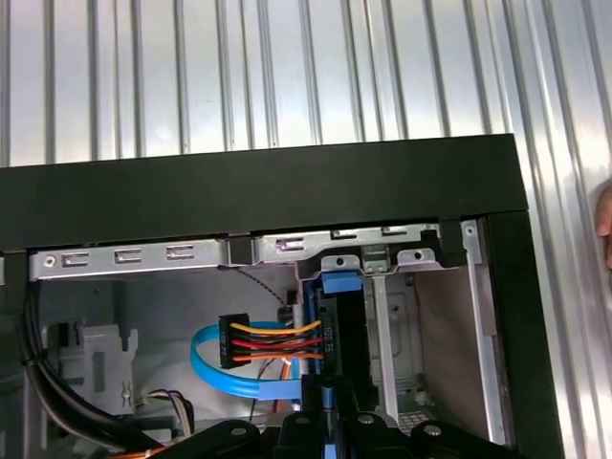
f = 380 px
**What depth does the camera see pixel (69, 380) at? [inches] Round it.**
12

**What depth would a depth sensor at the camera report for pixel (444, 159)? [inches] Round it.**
6

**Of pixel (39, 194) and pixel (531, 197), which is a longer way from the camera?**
pixel (531, 197)

